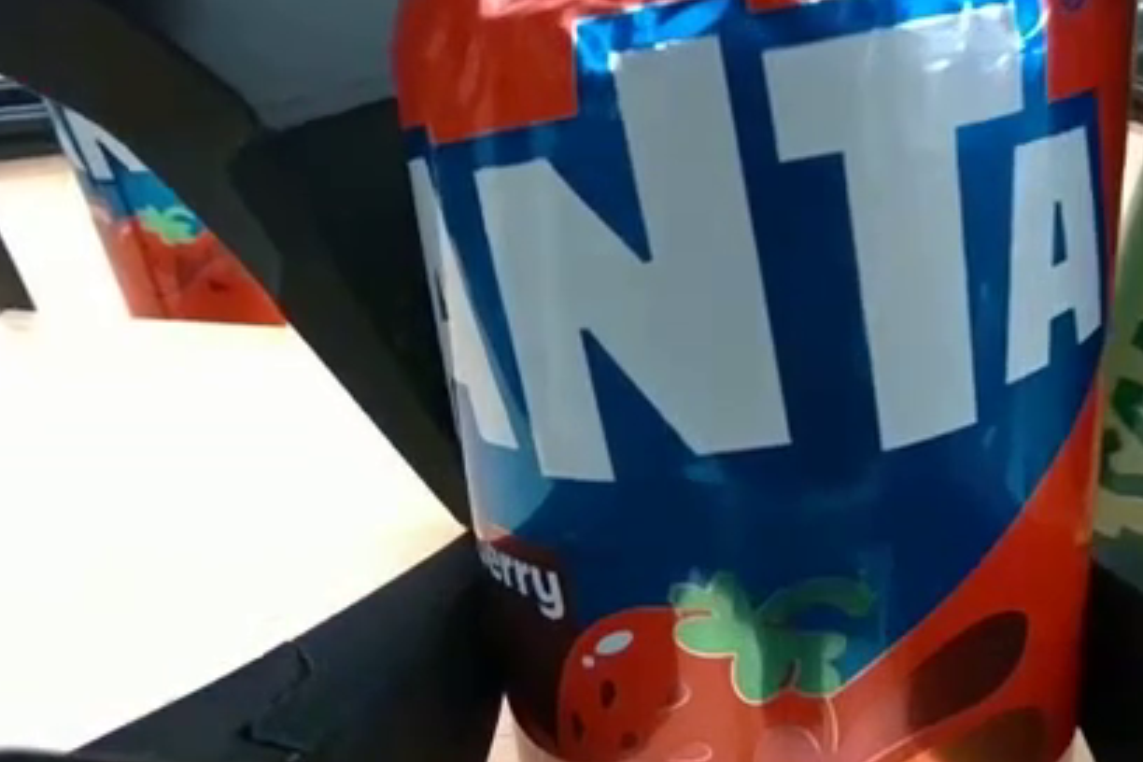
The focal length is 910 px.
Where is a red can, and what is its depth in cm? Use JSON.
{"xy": [769, 458], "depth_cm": 7.0}
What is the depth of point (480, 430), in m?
0.08
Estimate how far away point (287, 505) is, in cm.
19.4
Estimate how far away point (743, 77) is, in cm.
6.1
